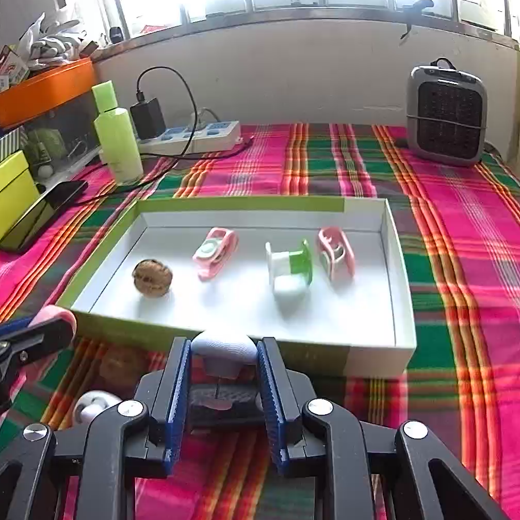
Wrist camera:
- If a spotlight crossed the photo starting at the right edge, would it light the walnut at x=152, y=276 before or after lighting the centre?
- After.
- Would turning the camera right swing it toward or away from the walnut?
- Away from.
